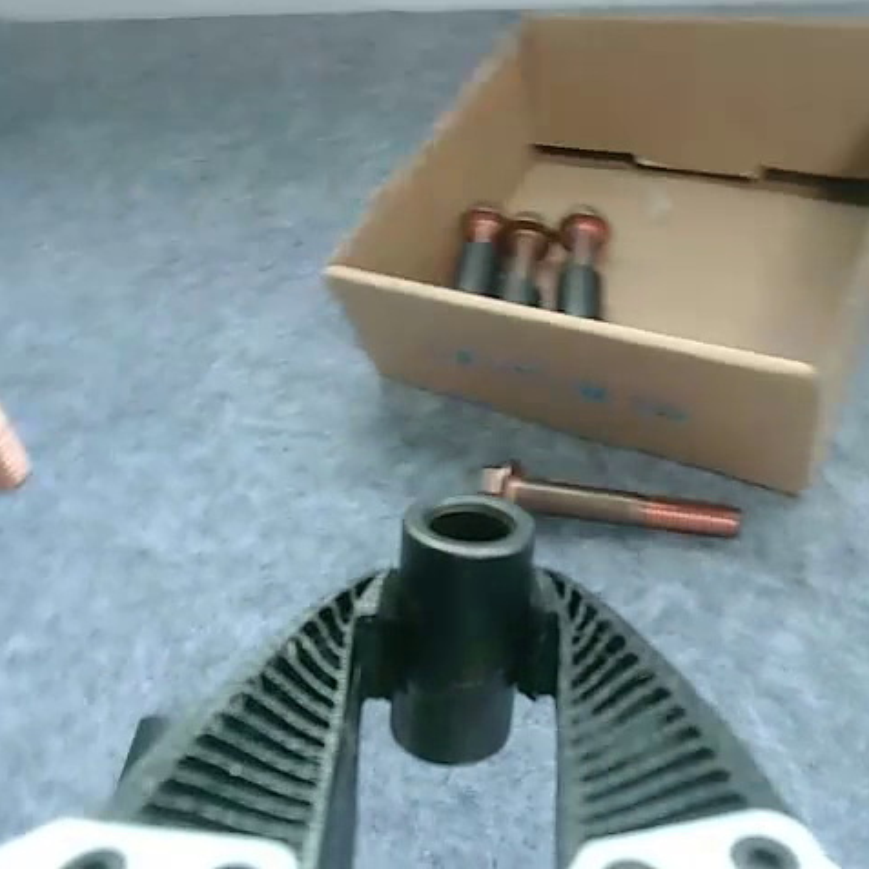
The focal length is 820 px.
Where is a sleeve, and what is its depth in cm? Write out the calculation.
Position in the image: (460, 678)
Endpoints: (437, 505), (469, 761)
Span in the image = √((469 − 437)² + (761 − 505)²) = 258 px
Physical span ≈ 3.6 cm
Distance = focal length × physical span / span in the image = 820 × 3.6 / 258 = 11.4 cm
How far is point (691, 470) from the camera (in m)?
0.246
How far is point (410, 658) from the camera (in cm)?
11.1
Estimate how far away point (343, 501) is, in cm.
26.6
